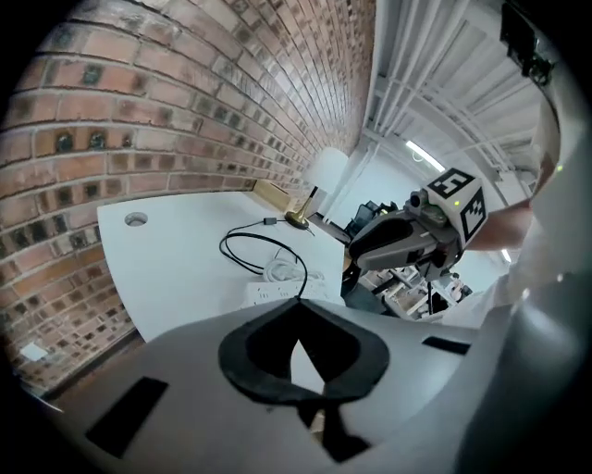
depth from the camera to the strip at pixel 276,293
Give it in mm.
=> ~253 mm
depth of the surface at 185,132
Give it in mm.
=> ~276 mm
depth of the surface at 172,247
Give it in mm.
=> ~233 mm
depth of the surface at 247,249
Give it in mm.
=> ~357 mm
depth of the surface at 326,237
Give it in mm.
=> ~742 mm
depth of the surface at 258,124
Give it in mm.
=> ~480 mm
